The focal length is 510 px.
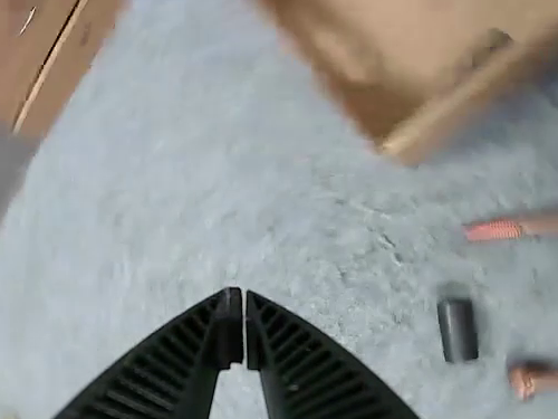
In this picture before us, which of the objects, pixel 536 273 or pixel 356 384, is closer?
pixel 356 384

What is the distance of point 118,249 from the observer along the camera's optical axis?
39.5 centimetres

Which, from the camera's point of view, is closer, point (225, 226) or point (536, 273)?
point (536, 273)

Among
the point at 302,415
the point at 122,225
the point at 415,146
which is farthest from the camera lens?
the point at 122,225

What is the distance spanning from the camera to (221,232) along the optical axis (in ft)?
1.15

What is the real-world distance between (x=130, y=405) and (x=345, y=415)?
0.124ft

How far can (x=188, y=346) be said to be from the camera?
4.30 inches

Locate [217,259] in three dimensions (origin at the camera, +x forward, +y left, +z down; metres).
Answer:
(0.352, 0.043, 0.035)

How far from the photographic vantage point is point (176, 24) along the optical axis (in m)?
0.36

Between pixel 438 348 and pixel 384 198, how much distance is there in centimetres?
8.9

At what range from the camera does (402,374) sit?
0.975ft

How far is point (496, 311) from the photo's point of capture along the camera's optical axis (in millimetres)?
276

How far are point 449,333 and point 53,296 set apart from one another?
324 mm

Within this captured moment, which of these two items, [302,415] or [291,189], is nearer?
[302,415]

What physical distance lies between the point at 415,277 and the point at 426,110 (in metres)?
0.10

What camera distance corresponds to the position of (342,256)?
0.31 meters

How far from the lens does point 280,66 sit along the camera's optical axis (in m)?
0.32

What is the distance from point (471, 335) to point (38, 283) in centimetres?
35.3

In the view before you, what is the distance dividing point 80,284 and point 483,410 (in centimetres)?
31.0

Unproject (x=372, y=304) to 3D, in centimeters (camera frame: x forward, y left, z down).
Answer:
(30.3, -5.5, 5.6)

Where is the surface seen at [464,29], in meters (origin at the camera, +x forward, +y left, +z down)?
(0.283, -0.101, -0.098)

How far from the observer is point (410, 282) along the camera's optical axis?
0.960 feet

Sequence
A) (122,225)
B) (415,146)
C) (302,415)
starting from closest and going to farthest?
(302,415) → (415,146) → (122,225)
